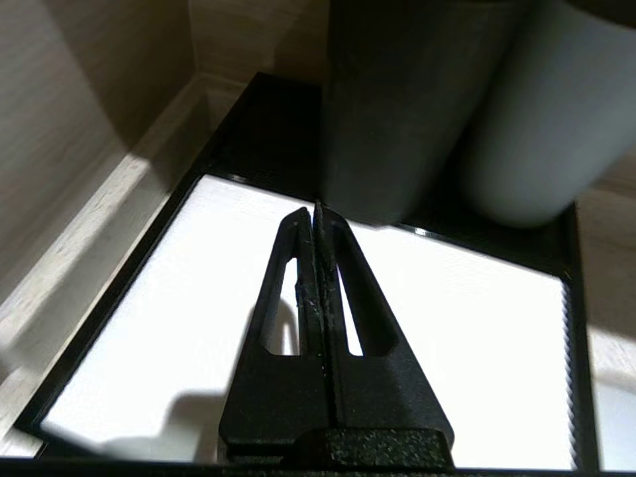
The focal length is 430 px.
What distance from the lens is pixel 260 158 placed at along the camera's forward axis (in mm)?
259

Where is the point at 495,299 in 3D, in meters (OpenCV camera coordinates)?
(0.088, 0.031, 0.223)

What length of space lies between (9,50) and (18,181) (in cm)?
5.9

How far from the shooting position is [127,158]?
279mm

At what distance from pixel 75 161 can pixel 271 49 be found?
0.171m

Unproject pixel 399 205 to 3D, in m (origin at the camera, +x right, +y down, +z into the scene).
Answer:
(0.043, -0.017, 0.234)

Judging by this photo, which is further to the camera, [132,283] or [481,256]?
[481,256]

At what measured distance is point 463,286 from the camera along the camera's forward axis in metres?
0.226

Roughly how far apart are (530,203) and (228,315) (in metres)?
0.163

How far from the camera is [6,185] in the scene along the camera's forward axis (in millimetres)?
191

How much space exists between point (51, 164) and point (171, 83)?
0.432ft

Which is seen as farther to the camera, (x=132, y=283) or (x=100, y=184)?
(x=100, y=184)

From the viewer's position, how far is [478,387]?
0.195 metres

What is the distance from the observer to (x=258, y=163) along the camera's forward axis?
0.256 meters

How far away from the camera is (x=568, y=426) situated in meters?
0.189

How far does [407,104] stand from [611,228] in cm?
25.6

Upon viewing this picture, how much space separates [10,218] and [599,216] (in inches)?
15.73

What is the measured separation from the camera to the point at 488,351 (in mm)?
206

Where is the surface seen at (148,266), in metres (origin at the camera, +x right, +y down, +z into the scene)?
(-0.084, 0.014, 0.206)

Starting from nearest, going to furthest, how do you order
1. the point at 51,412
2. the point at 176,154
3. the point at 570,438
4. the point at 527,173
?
1. the point at 51,412
2. the point at 570,438
3. the point at 527,173
4. the point at 176,154

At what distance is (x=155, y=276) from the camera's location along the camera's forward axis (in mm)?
205

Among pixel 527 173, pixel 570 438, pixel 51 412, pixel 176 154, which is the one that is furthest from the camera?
pixel 176 154

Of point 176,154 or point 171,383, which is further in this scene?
point 176,154
